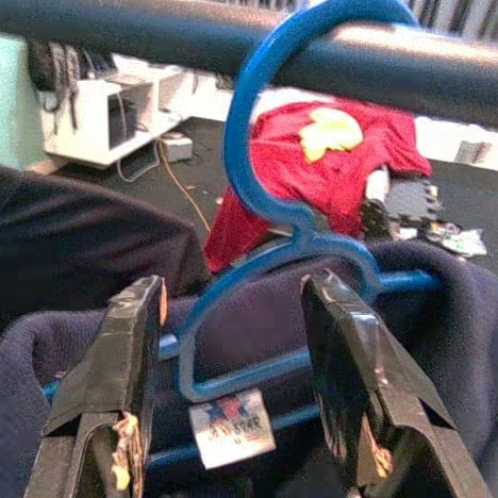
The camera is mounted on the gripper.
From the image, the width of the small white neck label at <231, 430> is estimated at 0.033 m.
